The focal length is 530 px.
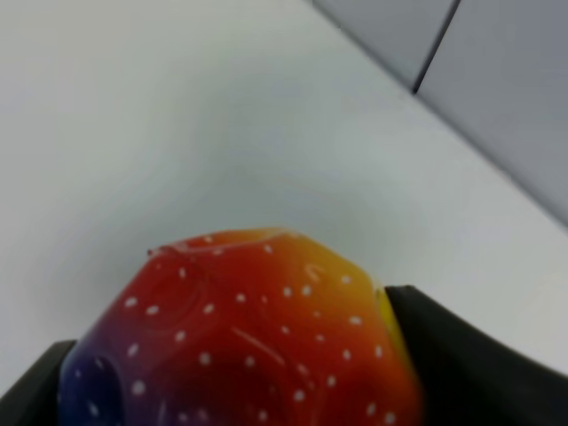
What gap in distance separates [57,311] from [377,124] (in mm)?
205

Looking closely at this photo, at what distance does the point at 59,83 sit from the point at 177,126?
0.241 ft

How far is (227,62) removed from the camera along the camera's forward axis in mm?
335

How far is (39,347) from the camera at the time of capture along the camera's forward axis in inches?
9.84

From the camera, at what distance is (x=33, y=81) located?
0.313 m

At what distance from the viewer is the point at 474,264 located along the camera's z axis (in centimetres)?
29.1

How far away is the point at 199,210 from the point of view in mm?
289

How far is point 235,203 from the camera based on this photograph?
0.293 metres

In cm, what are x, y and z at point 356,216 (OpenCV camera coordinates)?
(4.1, 0.0, 29.7)

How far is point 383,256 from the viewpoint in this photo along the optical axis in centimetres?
28.8

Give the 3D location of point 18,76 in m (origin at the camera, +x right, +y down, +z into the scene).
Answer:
(-0.153, -0.081, 0.314)

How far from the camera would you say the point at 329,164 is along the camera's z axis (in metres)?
0.310

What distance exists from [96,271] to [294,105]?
150 mm

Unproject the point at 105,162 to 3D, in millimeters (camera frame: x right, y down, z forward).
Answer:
(-97, -29, 295)

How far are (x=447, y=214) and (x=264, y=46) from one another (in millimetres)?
156

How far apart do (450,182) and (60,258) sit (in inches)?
8.54

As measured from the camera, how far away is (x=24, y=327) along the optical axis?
254 millimetres

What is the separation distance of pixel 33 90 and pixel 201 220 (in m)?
0.127
